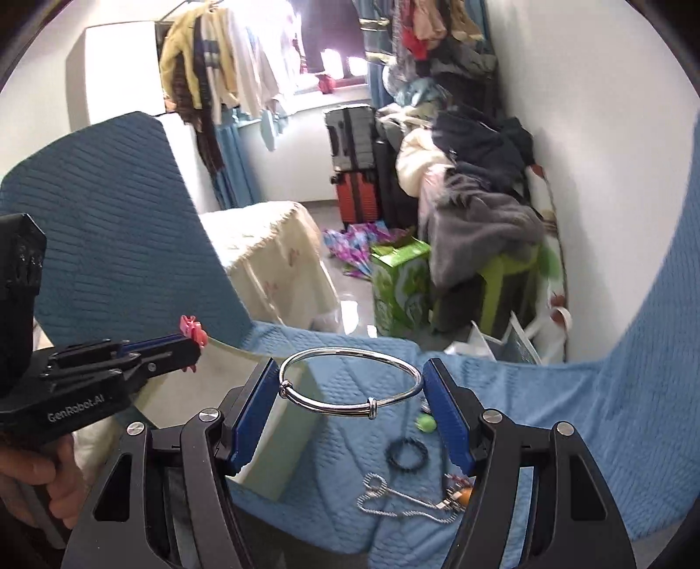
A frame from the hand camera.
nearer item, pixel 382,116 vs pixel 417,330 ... pixel 417,330
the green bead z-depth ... 324 mm
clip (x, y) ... 193,331
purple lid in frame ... no
